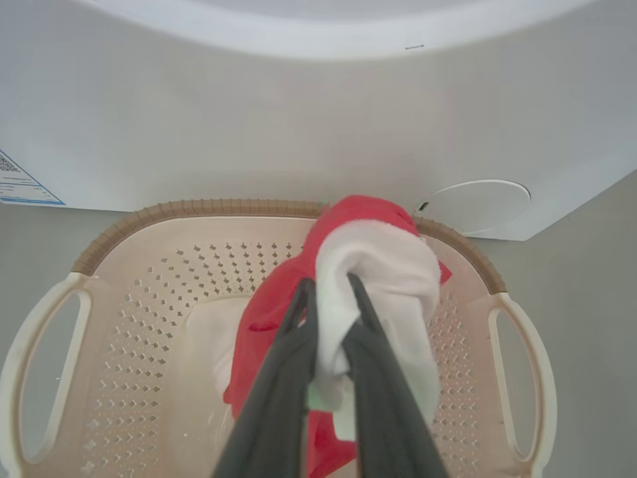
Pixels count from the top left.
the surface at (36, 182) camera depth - 301mm.
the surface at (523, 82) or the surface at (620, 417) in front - The surface at (523, 82).
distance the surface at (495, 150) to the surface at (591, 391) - 299mm.
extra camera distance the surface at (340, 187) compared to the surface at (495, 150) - 56mm.
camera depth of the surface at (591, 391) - 334mm.
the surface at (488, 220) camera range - 336mm.
